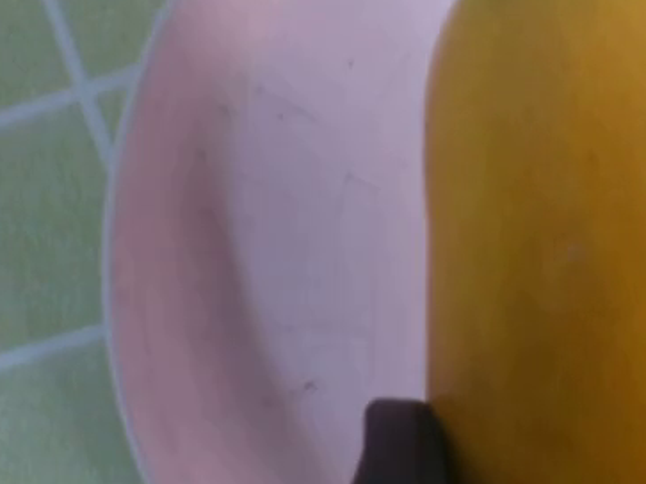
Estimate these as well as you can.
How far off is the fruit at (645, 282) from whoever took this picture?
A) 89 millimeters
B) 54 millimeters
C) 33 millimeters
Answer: A
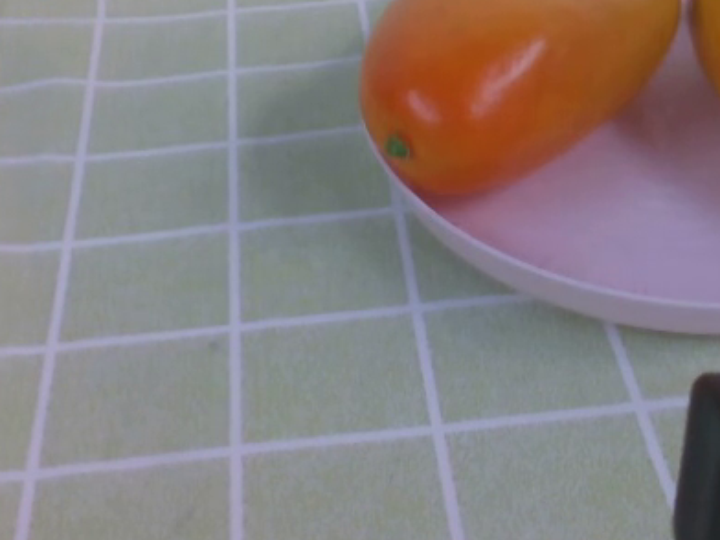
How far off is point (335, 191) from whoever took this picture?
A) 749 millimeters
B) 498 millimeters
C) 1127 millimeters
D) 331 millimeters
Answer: D
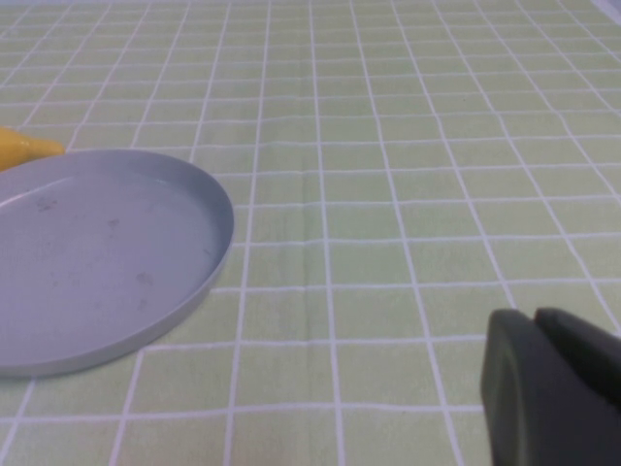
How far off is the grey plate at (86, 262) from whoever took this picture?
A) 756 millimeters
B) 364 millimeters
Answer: B
